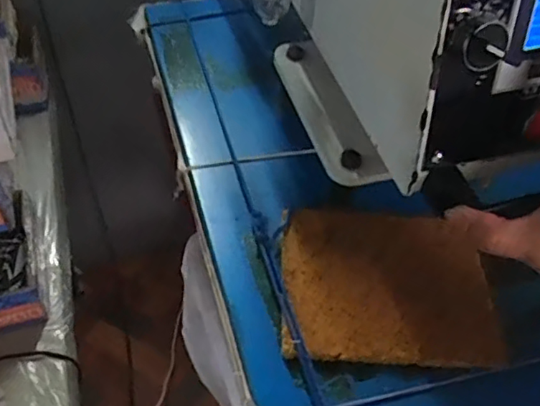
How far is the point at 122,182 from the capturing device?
1.348 m

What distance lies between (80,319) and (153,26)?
37.67 inches

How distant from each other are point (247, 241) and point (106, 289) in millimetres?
1047

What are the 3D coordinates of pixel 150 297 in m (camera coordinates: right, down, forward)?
(-0.319, 0.254, 1.452)

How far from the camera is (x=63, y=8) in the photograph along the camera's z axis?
1045 mm

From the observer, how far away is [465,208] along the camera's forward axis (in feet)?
1.124

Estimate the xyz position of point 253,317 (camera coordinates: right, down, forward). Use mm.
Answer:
(-14, 93, 446)

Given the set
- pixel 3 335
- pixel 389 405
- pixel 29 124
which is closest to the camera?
pixel 389 405

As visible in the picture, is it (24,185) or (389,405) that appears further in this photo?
(24,185)

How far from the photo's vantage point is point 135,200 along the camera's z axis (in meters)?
1.371

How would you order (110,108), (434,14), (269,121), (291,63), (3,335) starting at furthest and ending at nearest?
1. (110,108)
2. (3,335)
3. (269,121)
4. (291,63)
5. (434,14)

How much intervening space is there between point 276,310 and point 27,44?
735mm

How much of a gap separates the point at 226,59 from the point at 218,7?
10.9 cm

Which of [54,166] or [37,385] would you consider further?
[54,166]

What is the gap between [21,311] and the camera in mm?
643

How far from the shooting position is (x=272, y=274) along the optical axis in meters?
0.461

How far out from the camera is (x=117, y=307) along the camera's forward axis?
143.5cm

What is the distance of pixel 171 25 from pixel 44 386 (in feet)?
1.509

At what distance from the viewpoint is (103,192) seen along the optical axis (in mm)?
1362

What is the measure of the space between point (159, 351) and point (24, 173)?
0.804m

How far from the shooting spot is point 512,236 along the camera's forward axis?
13.14 inches

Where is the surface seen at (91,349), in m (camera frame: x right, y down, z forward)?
(-0.462, 0.378, 1.394)

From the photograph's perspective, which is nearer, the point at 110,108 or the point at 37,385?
the point at 37,385
